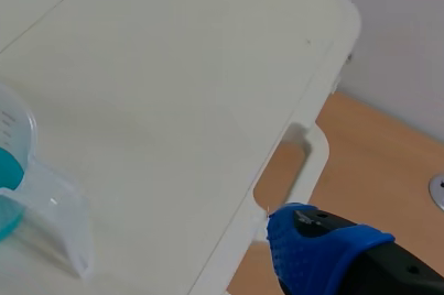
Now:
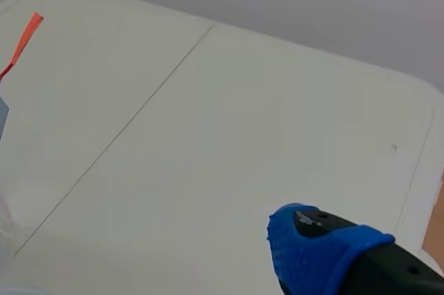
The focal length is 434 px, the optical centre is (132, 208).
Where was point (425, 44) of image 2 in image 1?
out of view
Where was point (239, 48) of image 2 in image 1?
out of view
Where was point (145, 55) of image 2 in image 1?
out of view
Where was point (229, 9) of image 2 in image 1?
out of view
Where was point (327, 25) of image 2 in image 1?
out of view
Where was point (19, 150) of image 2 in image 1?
out of view
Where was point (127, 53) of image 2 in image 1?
out of view
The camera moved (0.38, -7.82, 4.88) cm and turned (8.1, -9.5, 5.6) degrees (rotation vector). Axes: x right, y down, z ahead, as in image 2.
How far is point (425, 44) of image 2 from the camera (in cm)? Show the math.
Same point in image 1: out of view, so can't triangulate
Depth by eye ≈ 53.4 cm
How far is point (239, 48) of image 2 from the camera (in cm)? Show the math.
Same point in image 1: out of view, so can't triangulate
Depth by eye ≈ 49.6 cm
